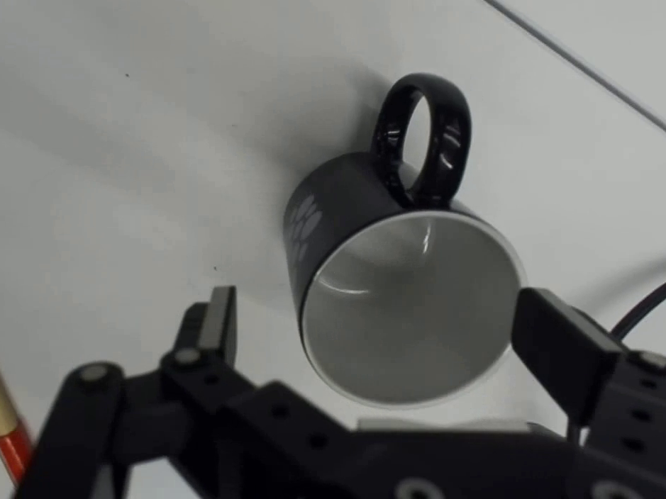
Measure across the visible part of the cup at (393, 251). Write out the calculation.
Actual size ≈ 11.7 cm
Edge pixels: (360, 152), (443, 398)
Size in the image = √((443 - 360)² + (398 - 152)²) = 260 px
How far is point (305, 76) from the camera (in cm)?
24.9
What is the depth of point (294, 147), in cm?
26.1
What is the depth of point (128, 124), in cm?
25.1
